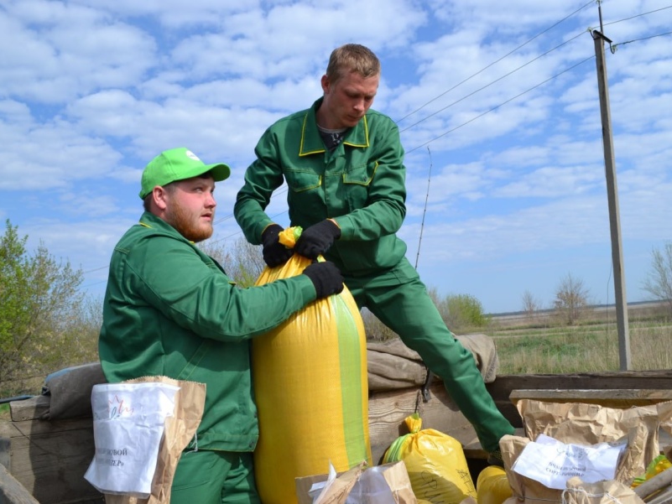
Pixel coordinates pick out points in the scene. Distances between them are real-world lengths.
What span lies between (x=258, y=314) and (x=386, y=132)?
1.14 meters

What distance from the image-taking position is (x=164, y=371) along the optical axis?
82.0 inches

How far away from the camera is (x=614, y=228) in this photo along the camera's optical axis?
8000 mm

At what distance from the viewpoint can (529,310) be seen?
2844 centimetres

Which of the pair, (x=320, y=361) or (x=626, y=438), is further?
(x=320, y=361)

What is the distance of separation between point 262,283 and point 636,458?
4.55ft

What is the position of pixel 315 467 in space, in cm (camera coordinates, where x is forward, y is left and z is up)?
(225, 7, -72)

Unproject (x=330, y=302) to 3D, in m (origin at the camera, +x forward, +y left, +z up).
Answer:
(2.35, 0.02, -0.17)

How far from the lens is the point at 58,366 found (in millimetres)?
11664

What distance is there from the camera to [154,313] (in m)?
2.13

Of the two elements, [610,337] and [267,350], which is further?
[610,337]

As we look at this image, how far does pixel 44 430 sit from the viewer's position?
96.7 inches

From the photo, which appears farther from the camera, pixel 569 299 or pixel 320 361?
pixel 569 299

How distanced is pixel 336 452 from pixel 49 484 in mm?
1063

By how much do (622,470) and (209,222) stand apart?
151 centimetres

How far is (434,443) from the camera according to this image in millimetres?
2940

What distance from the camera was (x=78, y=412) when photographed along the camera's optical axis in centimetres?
249

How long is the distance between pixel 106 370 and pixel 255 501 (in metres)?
0.68

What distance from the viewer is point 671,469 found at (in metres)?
1.56

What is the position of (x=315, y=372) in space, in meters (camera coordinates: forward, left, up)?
(2.26, 0.07, -0.40)

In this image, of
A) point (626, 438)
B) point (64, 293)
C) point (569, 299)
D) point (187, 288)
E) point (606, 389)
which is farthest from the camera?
point (569, 299)

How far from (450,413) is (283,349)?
1644 mm

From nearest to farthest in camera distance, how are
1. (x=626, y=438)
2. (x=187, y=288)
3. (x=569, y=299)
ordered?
(x=626, y=438)
(x=187, y=288)
(x=569, y=299)
